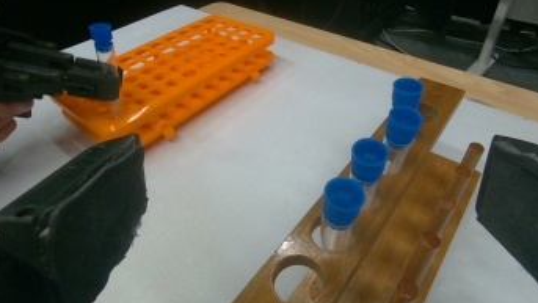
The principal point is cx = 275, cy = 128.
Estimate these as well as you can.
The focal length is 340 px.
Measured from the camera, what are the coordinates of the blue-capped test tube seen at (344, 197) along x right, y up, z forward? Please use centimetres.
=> 2.8, -2.8, 14.1
